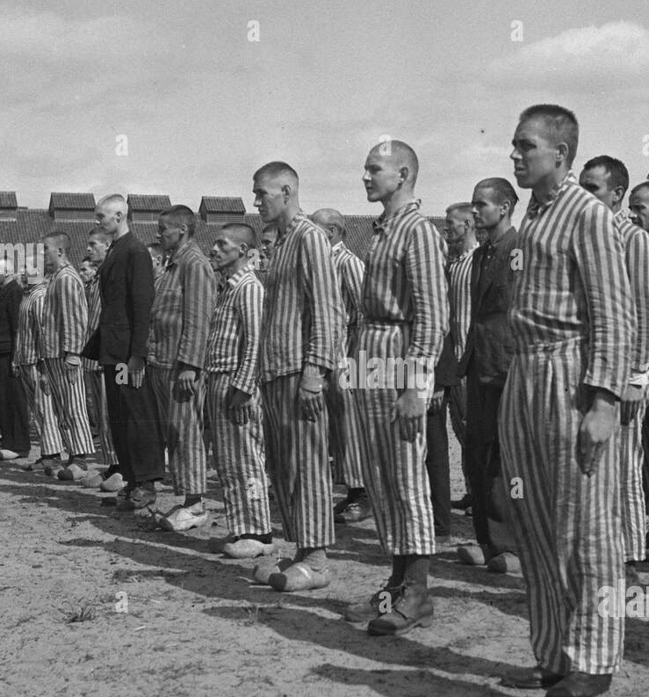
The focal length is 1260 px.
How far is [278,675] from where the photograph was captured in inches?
217

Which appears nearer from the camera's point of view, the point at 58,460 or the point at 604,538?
the point at 604,538

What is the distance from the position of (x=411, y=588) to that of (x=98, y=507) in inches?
211

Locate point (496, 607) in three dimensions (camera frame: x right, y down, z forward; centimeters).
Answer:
(94, 141, 678)

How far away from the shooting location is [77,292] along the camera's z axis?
12.6m

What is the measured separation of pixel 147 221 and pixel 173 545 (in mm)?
66123

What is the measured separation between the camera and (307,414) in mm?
6988

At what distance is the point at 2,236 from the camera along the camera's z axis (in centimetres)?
7255

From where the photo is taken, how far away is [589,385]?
474 cm

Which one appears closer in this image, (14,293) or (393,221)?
(393,221)

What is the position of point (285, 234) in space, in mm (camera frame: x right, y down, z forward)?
(-220, -655, 7315)

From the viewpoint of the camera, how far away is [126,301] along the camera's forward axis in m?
10.3

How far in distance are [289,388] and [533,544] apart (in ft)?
8.21

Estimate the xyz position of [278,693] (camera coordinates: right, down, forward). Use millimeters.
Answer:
(-193, 1447, 5231)

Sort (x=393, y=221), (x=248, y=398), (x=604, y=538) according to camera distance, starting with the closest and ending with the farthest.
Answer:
(x=604, y=538) < (x=393, y=221) < (x=248, y=398)

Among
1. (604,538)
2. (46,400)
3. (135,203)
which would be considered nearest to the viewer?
(604,538)

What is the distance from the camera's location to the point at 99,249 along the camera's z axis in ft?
45.5

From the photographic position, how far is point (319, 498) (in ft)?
23.9

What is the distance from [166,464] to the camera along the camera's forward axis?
12581 mm

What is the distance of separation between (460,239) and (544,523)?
239 inches

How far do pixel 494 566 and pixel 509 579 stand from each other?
21cm

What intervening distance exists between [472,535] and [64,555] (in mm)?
2936

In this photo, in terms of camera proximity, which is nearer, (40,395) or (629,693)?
(629,693)
